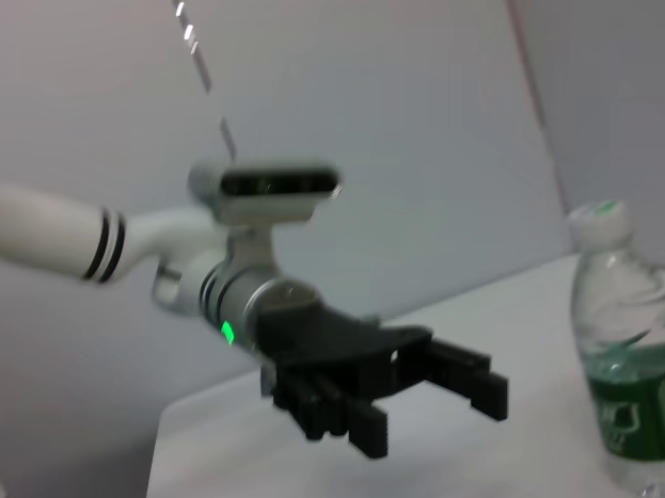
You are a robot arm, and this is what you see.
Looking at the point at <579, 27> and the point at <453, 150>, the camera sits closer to the point at <579, 27>.
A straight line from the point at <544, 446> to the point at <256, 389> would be 38cm long.
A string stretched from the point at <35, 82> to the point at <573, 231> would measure 62cm.
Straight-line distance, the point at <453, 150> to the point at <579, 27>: 20cm.
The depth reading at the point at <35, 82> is 74cm.
